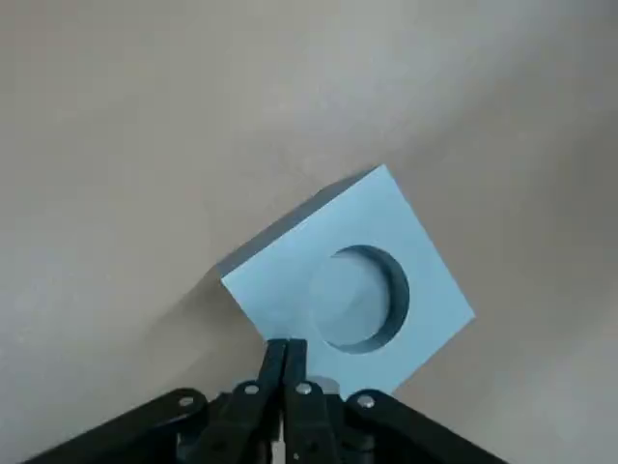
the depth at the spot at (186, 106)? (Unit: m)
0.223 metres
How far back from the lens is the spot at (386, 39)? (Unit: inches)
10.1 inches
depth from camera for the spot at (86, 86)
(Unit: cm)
20.9 centimetres
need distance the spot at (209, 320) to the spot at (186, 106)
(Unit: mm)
130 millimetres
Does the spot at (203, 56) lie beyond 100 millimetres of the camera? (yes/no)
yes
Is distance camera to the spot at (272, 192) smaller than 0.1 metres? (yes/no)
no
